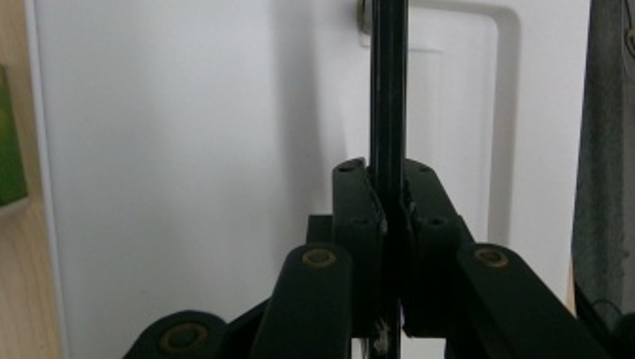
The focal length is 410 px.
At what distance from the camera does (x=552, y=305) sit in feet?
0.195

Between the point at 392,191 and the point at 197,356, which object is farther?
the point at 392,191

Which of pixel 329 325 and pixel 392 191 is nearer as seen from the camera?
pixel 329 325

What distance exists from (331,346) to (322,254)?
0.023m

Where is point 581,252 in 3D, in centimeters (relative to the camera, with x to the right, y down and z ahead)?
(83.7, 23.1, 124.3)

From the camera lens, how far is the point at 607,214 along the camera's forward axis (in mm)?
1254

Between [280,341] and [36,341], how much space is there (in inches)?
11.61

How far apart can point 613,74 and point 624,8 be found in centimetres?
20.4

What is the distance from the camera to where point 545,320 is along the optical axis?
2.24 inches

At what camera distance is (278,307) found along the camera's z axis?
0.062 meters

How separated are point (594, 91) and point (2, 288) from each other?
1.414 metres

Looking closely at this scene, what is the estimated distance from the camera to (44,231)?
272 millimetres

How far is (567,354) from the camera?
2.00 inches

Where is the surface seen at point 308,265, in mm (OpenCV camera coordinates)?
(-1, 15, 72)

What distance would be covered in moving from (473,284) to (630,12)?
5.113 feet

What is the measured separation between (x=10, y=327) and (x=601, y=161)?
1.443m

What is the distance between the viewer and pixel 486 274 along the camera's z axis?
2.67 inches

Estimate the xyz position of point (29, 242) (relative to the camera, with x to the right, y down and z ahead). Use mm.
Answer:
(-181, 40, 270)

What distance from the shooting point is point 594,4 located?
44.88 inches

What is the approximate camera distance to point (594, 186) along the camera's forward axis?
1.220m
